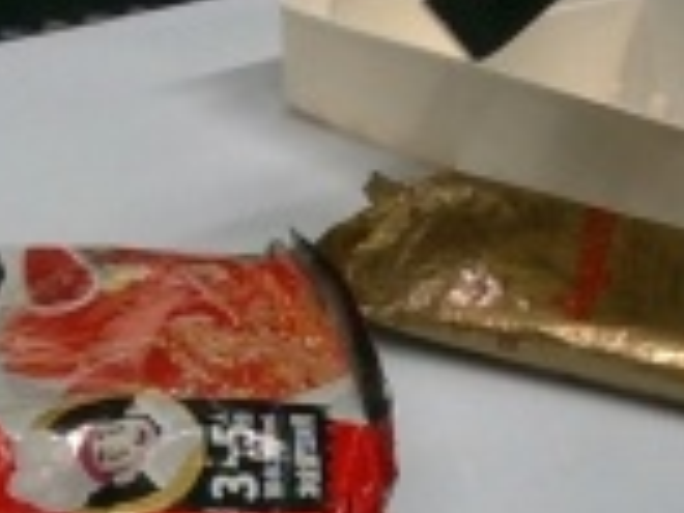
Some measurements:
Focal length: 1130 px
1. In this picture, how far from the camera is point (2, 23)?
The depth is 262 centimeters.
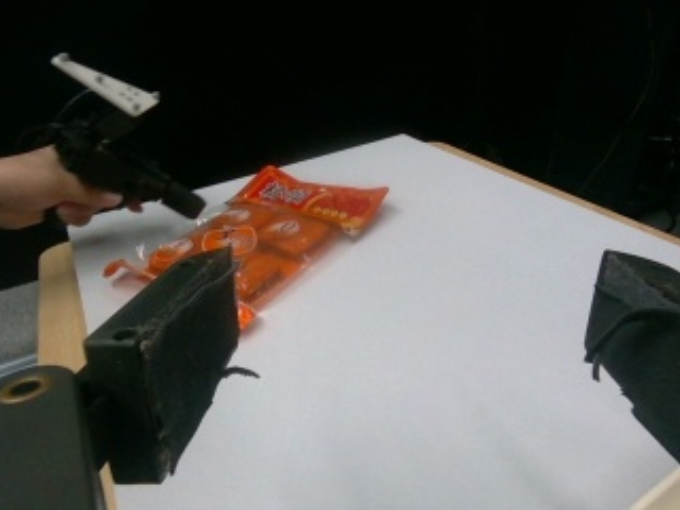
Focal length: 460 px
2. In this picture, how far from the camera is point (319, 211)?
The depth is 52 centimeters.
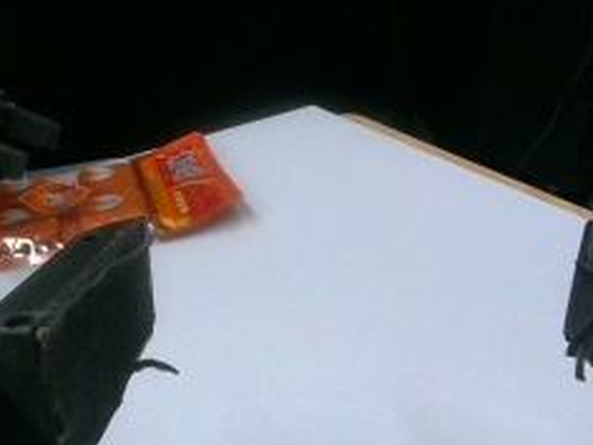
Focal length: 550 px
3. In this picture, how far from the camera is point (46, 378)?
The depth is 7 centimeters.
